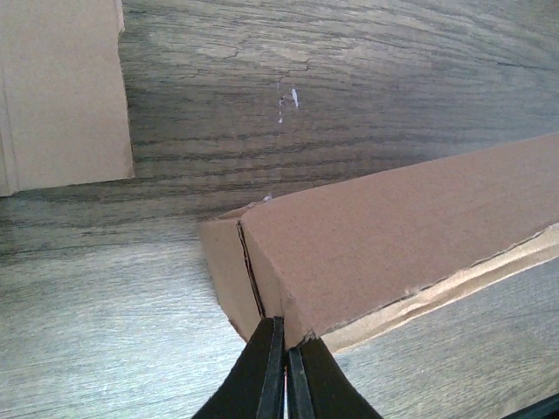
whether the spot at pixel column 411, row 210 is farther from the viewer than the spot at pixel column 34, row 162
no
From where this photo was taken, how far away is the spot at pixel column 424, row 126?
0.249 m
The spot at pixel column 123, row 276 — depth?
0.174 m
Between the spot at pixel column 424, row 126 and the spot at pixel column 34, row 162, how far is it?
0.239 m
Please report the distance between the lens and the spot at pixel column 149, row 241.
0.178 m
How far into the scene is the spot at pixel column 179, row 237, counting from the camera?
0.184 m
